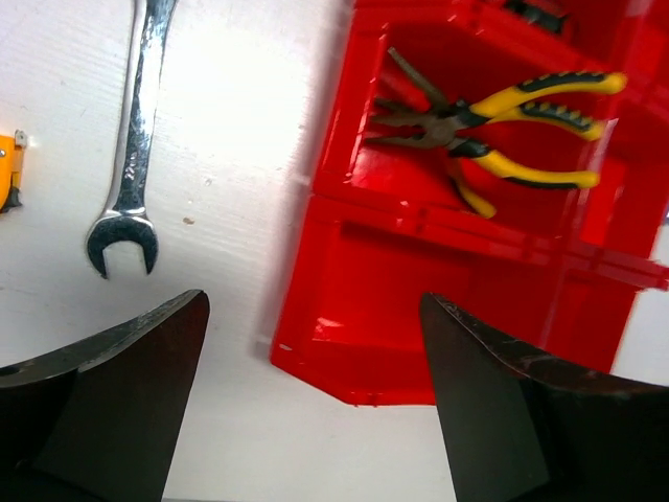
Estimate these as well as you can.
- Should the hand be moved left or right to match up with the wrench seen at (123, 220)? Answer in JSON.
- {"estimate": "left"}
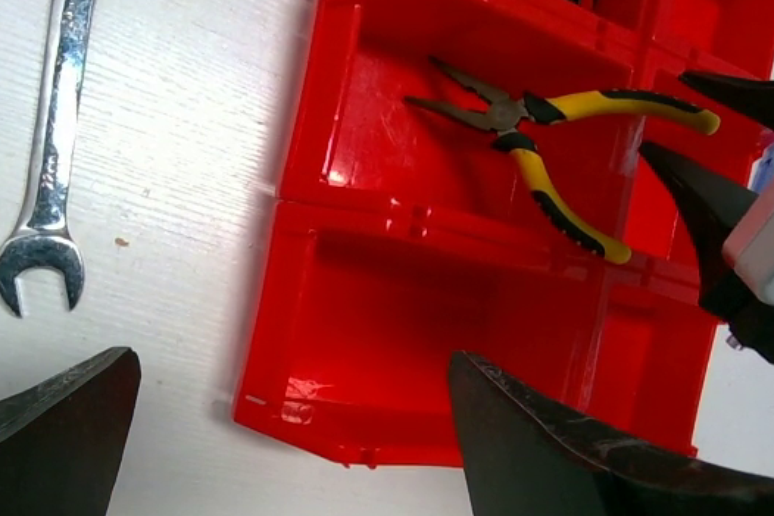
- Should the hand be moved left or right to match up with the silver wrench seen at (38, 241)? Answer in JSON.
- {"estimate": "left"}
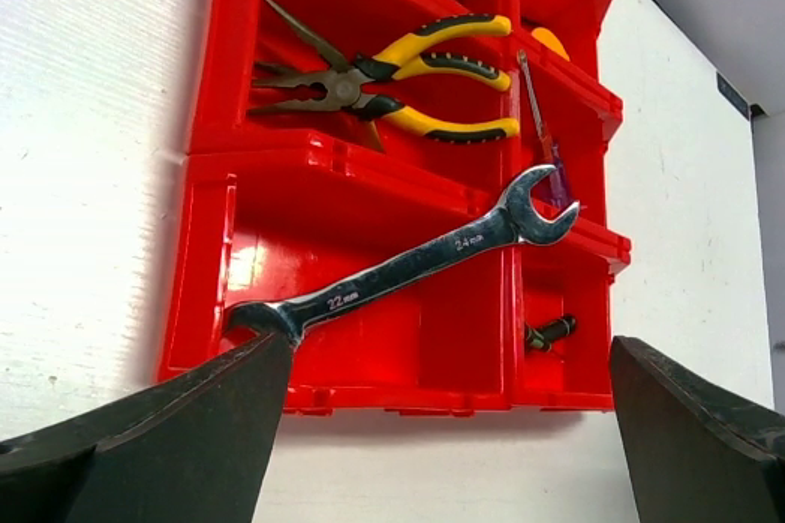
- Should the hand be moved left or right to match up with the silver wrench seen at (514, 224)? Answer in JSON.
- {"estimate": "right"}
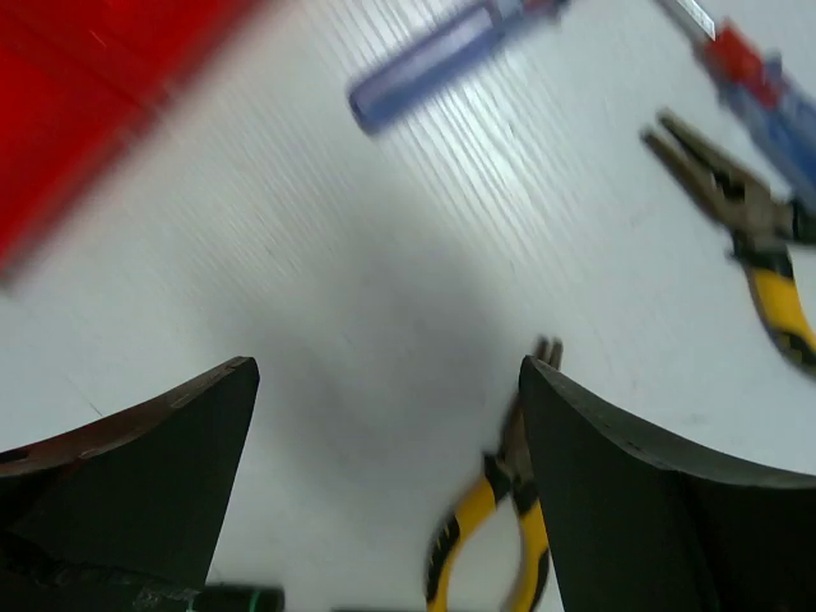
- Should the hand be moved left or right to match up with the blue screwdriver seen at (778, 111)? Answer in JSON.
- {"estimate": "right"}
